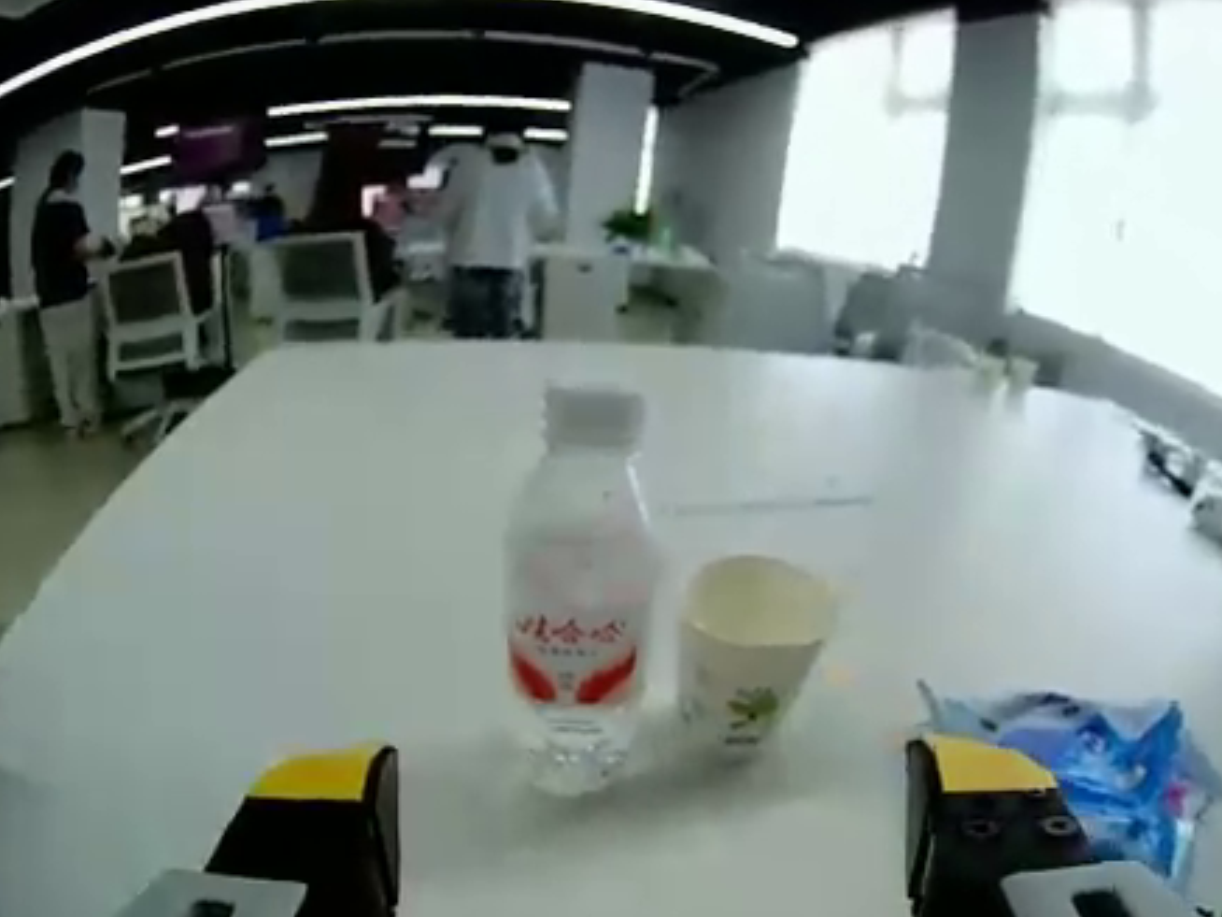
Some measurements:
[request] Roughly how long would you say the paper cup is? Use a full sentence.
[reply] The physical length of the paper cup comes to roughly 9 centimetres.
[request] is the paper cup thinner than 3.2 centimetres across
Answer yes or no.
[reply] No
[request] So how far away from us is the paper cup in this picture? Use a full sentence.
[reply] The distance from the camera to the paper cup is 22 centimetres.
